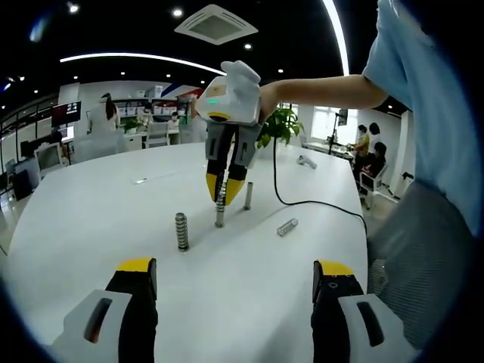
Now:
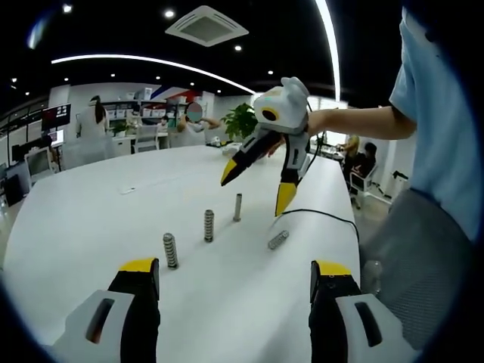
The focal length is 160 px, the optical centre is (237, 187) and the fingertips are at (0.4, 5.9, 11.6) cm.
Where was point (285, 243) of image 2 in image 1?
[294, 230]
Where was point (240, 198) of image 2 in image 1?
[251, 186]
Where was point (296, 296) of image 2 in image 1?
[302, 287]
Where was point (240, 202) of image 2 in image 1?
[251, 190]
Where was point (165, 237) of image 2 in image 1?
[177, 217]
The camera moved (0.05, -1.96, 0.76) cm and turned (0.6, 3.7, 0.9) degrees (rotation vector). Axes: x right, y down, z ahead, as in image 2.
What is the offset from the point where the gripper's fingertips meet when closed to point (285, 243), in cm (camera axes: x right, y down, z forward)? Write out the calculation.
In image 1: (294, 230)
Lens distortion: small
Corrected for the turn = (294, 230) rotated by (-0.6, -3.7, -0.9) degrees = (283, 230)
Disparity in y = 230 − 243 = -13 px
Pixels from centre = 230 − 187 = 43 px
Depth = (focal length × move down − pixels from centre × move ahead) ÷ disparity = (160 × (-1.96) − 43 × 0.76) ÷ (-13) = (-313.6 − 32.68) ÷ (-13) = -346.28 ÷ (-13) = 26.6 cm
Right of the camera ≈ 8.7 cm
Down from the camera ≈ 10.1 cm
Offset = (right, down, depth) − fingertips = (8.7, 10.1, 26.6) − (0.4, 5.9, 11.6) = (8.3, 4.2, 15.0) cm
Would closing now pinch that exact spot? no
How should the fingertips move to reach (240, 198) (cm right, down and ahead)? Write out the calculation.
In image 1: (251, 186)
Lens distortion: small
Corrected for the turn = (251, 186) rotated by (-0.6, -3.7, -0.9) degrees = (241, 188)
Disparity in y = 188 − 198 = -10 px
Pixels from centre = 188 − 187 = 1 px
Depth = (focal length × move down − pixels from centre × move ahead) ÷ disparity = (160 × (-1.96) − 1 × 0.76) ÷ (-10) = (-313.6 − 0.76) ÷ (-10) = -314.36 ÷ (-10) = 31.4 cm
Right of the camera = (x − centre x) × depth ÷ focal length = (240 − 237) × 31.4 ÷ 160 = 0.6 cm
Down from the camera = (y − centre y) × depth ÷ focal length = (198 − 187) × 31.4 ÷ 160 = 2.2 cm
Offset = (right, down, depth) − fingertips = (0.6, 2.2, 31.4) − (0.4, 5.9, 11.6) = (0.2, -3.7, 19.8) cm
Would closing now pinch that exact spot? no
